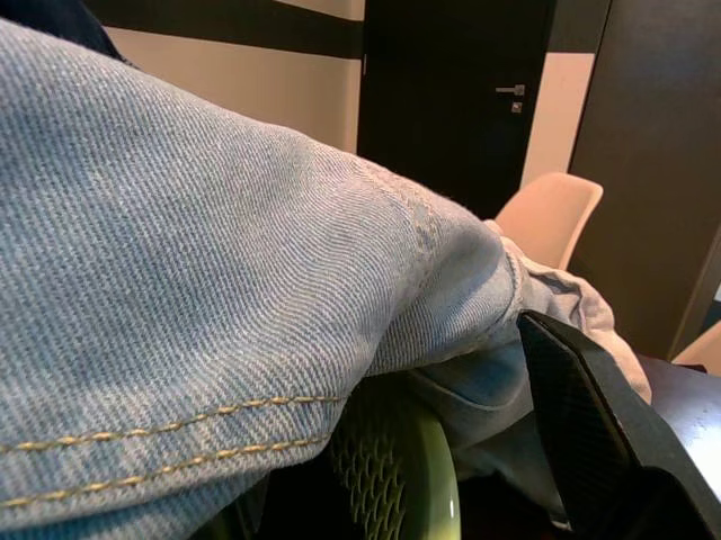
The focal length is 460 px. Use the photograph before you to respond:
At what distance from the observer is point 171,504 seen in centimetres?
6.0

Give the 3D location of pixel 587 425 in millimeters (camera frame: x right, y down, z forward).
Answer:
(38, 27, 76)

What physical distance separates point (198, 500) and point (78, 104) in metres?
0.057

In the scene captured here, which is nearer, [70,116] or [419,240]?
[70,116]

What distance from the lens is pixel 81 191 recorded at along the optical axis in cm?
6.3

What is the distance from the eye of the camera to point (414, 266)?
93 mm

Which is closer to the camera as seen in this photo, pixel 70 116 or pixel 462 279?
pixel 70 116

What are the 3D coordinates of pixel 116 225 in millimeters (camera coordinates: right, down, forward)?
(-34, -5, 63)

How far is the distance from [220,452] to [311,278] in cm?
3.0

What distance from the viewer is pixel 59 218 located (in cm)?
6.1

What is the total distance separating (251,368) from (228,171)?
0.103 feet

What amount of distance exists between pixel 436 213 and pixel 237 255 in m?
0.050

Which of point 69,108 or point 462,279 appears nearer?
point 69,108

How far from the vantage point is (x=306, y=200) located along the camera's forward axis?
0.085m

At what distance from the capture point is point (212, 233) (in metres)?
0.068

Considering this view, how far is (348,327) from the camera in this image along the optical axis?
0.074m

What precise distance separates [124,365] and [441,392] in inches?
4.59

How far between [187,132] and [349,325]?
39 mm

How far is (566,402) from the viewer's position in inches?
3.28

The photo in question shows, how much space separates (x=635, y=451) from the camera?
6.7 cm

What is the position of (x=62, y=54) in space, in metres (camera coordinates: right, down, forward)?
(-0.042, -0.029, 0.063)
